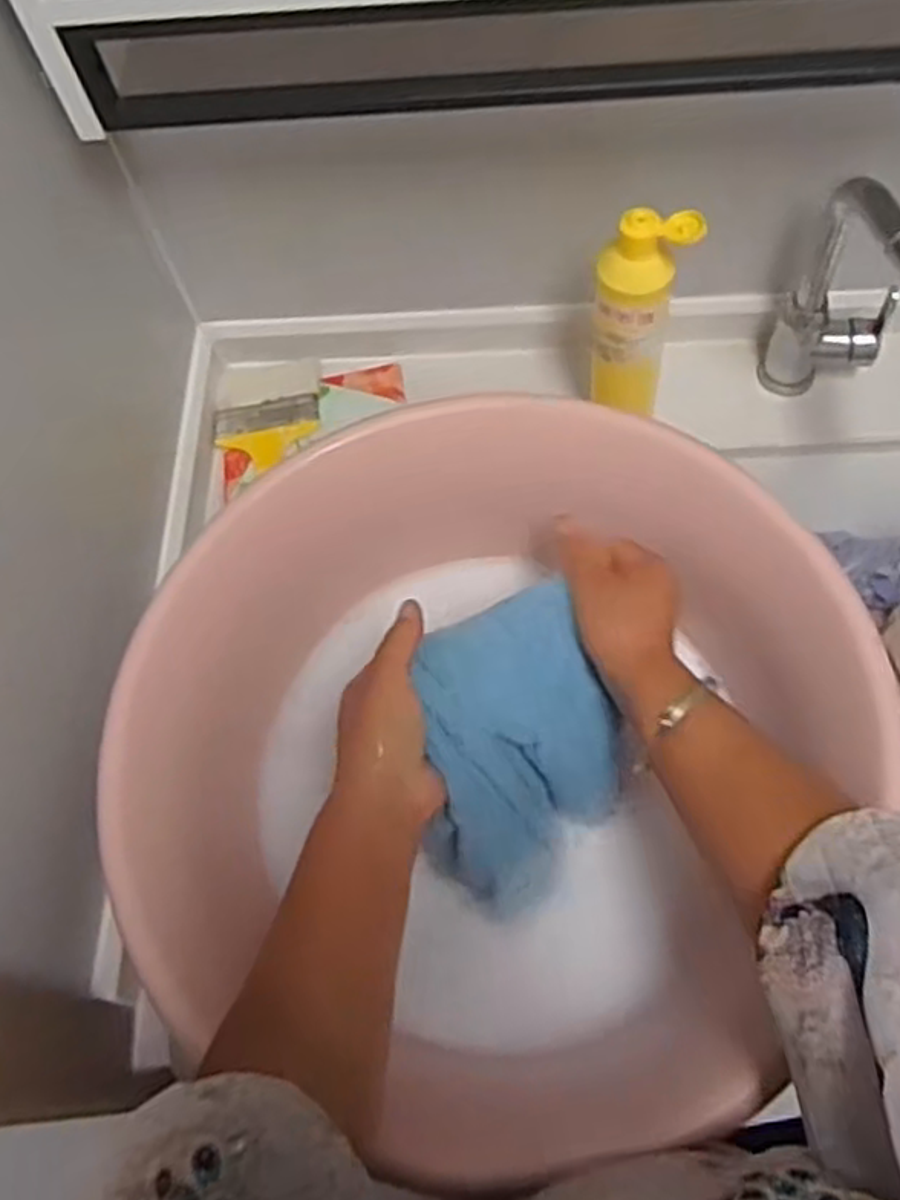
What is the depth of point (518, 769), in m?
0.524
